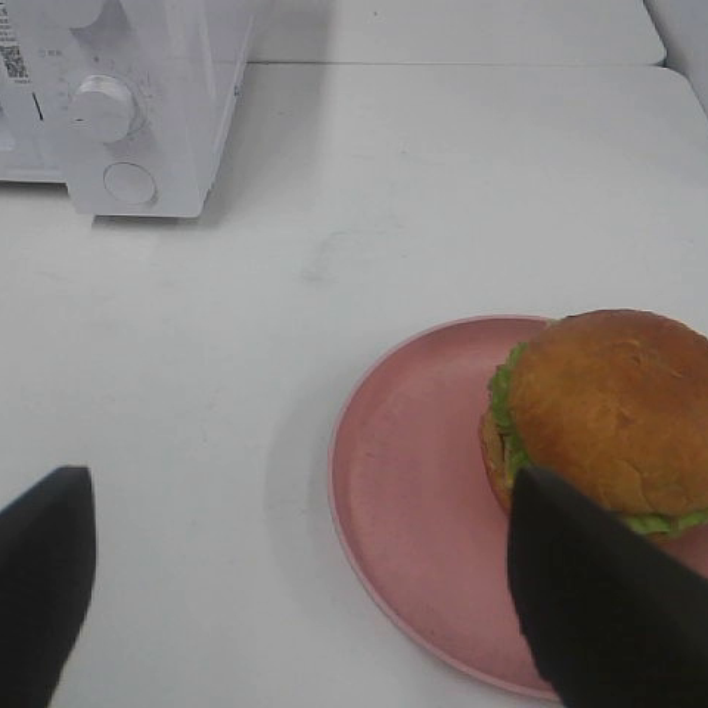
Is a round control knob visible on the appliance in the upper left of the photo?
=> Yes, it is.
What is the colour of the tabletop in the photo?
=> The tabletop is white.
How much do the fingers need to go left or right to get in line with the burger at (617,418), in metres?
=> 0.132 m right
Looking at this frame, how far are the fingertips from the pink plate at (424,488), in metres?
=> About 0.278 m
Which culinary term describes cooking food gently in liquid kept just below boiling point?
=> Simmering.
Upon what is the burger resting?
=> The burger is resting on a plate.
